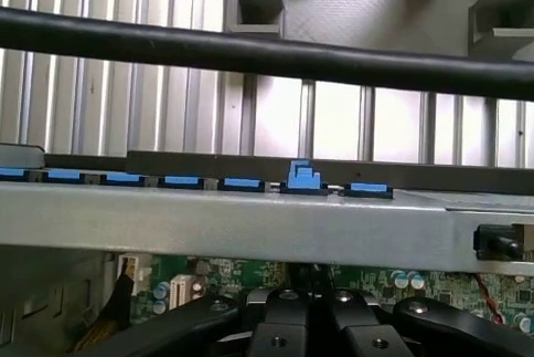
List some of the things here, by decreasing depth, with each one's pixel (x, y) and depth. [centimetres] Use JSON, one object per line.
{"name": "blue plastic clip", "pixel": [301, 175], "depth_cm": 15.0}
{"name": "blue plastic clip", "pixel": [118, 177], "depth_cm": 14.4}
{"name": "blue plastic clip", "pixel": [52, 174], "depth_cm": 14.2}
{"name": "blue plastic clip", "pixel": [173, 180], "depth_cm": 14.1}
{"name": "blue plastic clip", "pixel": [360, 187], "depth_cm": 14.0}

